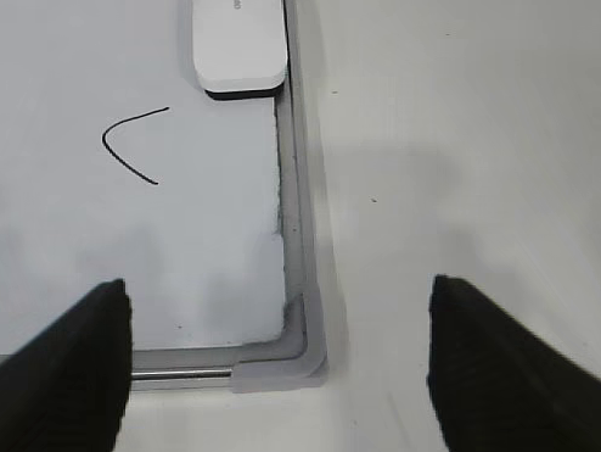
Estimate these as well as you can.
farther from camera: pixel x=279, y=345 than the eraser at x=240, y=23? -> no
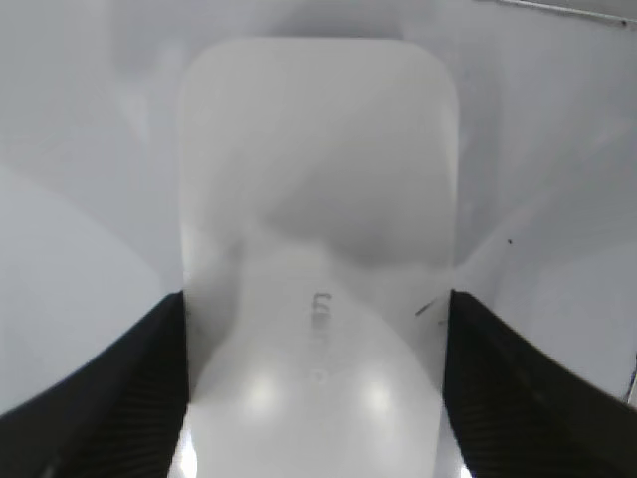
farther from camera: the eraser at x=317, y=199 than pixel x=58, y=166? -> no
